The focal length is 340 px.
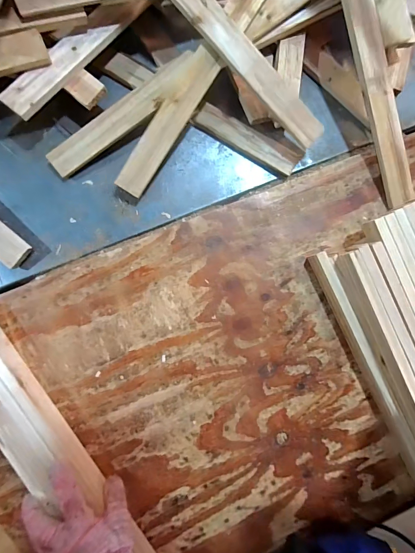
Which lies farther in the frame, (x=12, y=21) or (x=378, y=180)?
(x=378, y=180)

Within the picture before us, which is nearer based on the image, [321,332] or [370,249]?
[370,249]

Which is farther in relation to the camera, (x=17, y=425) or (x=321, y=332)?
(x=321, y=332)

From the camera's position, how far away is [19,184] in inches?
20.26

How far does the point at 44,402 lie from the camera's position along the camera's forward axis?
0.478 m

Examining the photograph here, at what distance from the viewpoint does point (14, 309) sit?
0.497 metres

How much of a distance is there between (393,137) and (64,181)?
0.496 metres

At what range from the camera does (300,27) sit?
0.467 m

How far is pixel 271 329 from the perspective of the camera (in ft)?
1.668

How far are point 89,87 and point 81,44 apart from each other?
58mm

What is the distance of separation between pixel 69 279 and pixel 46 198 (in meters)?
0.130

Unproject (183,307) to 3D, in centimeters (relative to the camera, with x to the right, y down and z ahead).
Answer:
(-3.3, 4.4, 50.6)

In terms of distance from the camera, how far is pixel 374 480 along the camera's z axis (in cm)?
51.2

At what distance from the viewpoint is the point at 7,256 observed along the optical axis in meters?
0.483

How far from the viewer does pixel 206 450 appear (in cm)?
50.9

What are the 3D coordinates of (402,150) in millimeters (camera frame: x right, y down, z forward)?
(290, -187, 472)

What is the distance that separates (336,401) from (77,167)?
0.515 metres

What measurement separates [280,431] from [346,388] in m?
0.116

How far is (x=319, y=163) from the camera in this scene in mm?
525

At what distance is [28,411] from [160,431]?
0.173 metres

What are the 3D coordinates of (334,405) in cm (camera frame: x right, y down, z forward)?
(18.8, 18.8, 51.1)
